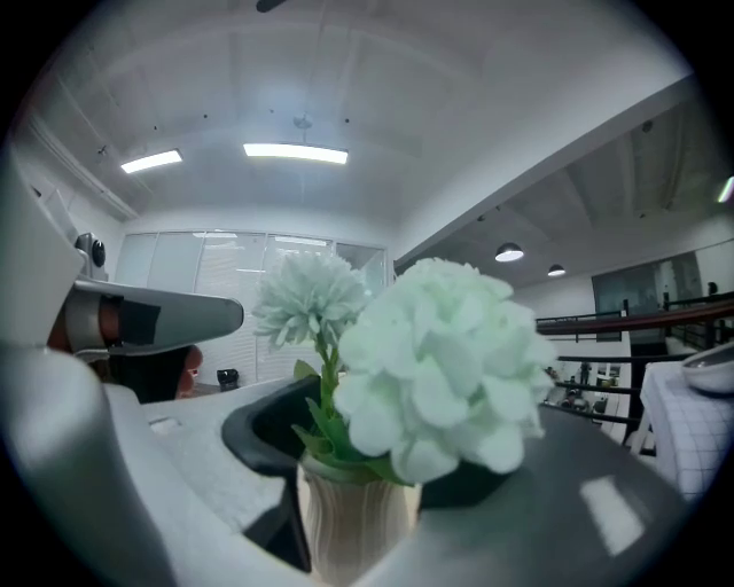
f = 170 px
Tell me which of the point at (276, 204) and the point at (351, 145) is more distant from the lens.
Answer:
The point at (276, 204).
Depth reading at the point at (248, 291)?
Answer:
Approx. 2.36 metres.
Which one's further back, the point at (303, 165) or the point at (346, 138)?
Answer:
The point at (303, 165).
